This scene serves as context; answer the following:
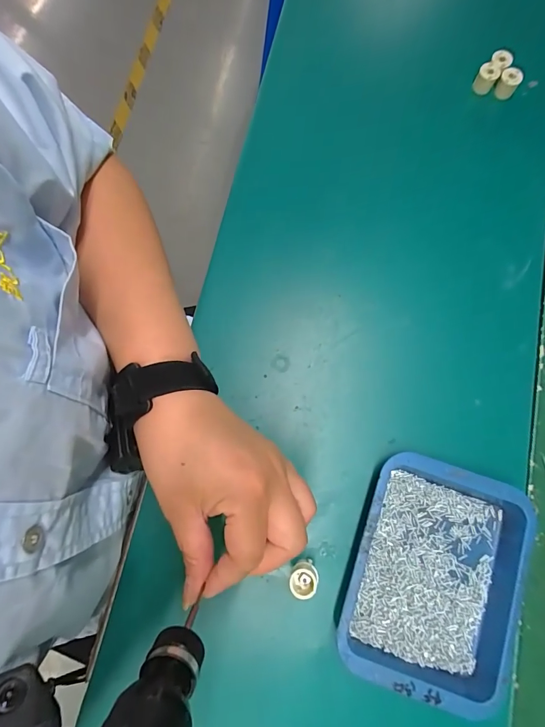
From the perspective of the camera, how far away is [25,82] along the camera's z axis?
0.20 metres

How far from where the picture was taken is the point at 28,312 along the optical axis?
6.76 inches

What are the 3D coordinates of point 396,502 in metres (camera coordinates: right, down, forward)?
(0.099, 0.111, 0.305)

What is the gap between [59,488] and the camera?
0.621 feet

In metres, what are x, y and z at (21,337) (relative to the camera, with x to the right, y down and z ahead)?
(-0.110, -0.011, 0.167)

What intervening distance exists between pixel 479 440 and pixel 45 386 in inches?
12.47

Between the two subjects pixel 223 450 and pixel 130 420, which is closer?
pixel 223 450

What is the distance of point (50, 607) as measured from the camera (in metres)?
0.20

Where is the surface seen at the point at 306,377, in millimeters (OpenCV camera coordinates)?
(30, 13, 336)

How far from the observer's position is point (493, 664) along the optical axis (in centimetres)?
27.1

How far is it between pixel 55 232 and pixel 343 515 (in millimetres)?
283

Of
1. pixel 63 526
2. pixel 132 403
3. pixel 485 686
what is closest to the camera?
pixel 63 526

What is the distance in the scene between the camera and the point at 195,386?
0.25m

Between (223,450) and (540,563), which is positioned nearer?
(223,450)

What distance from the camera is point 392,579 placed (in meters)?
0.29

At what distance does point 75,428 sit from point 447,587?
0.29m

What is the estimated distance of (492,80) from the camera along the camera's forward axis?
1.259 ft

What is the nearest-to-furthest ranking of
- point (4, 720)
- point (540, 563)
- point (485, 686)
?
point (4, 720), point (485, 686), point (540, 563)

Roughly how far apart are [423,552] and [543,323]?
0.734 ft

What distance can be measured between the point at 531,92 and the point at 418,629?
51.2 cm

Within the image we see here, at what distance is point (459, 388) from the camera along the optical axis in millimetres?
331

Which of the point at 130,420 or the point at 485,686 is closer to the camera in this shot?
the point at 130,420

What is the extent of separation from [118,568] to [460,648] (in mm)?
266
